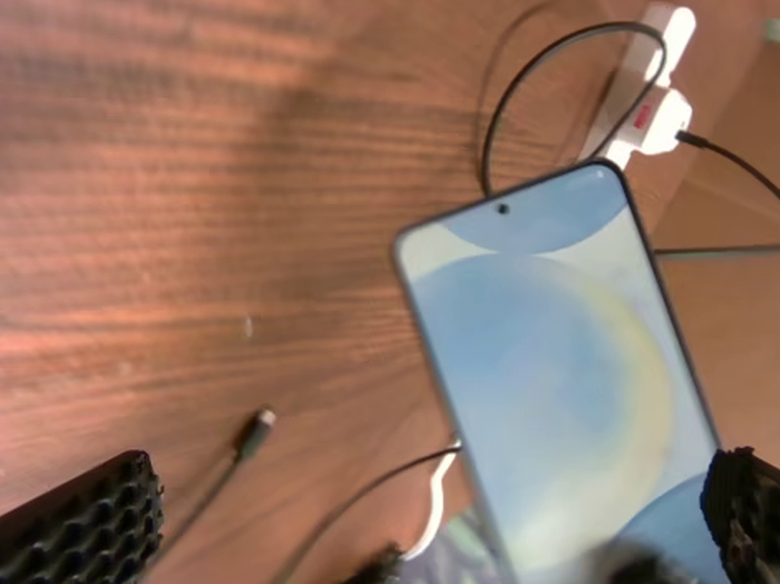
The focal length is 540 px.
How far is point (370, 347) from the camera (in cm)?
35.7
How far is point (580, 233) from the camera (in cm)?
16.1
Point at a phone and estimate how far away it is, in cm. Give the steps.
Location: (560, 359)
Endpoints: (462, 439), (688, 363)
Span in the image = √((688 - 462)² + (439 - 363)²) = 238 px
True span ≈ 7.2 cm
Distance = focal length · true span / span in the image = 540 · 7.2 / 238 = 16.3 cm
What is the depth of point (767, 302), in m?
0.775
